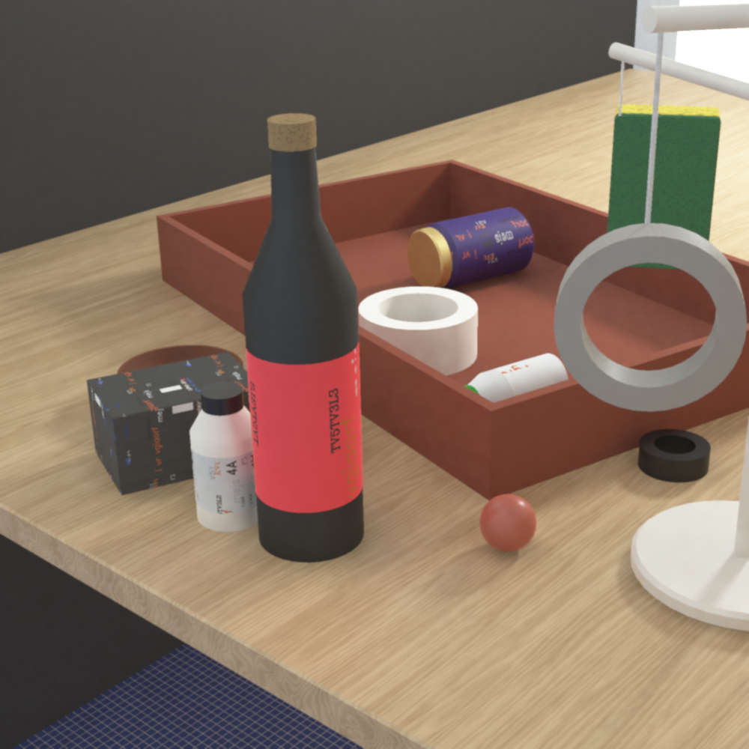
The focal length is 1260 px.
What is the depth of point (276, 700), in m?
1.80
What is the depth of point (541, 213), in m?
1.43
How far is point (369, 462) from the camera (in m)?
1.00
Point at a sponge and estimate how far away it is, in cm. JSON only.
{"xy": [673, 168], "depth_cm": 82.3}
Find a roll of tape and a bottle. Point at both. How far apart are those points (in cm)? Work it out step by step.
Roll of tape: pixel (674, 455), depth ≈ 96.3 cm
Bottle: pixel (224, 460), depth ≈ 88.7 cm
Difference in the image plane ≈ 33.6 cm
Depth difference = 96.3 - 88.7 = 7.6 cm
Straight-line distance = sqrt(difference in the image plane^2 + depth difference^2) = sqrt(33.6^2 + 7.6^2) = 34.4 cm
